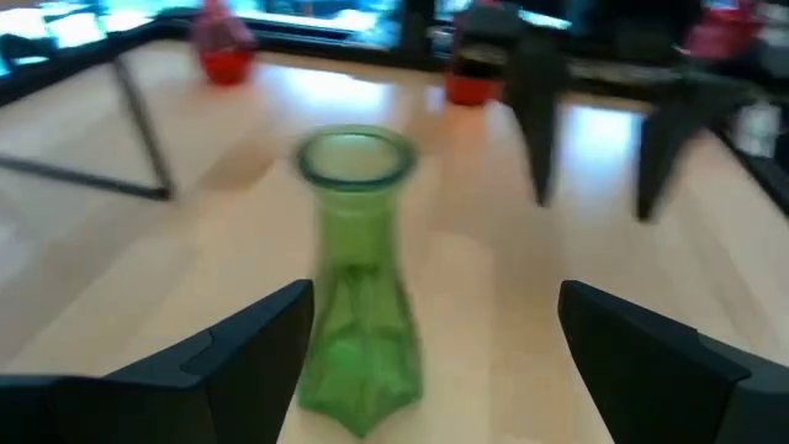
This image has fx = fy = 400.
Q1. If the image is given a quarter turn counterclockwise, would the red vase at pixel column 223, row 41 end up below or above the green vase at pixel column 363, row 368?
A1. below

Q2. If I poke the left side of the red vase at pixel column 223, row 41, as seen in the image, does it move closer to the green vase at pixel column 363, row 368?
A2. yes

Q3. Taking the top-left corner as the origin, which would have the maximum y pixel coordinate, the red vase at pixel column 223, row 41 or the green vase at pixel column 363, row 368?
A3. the green vase

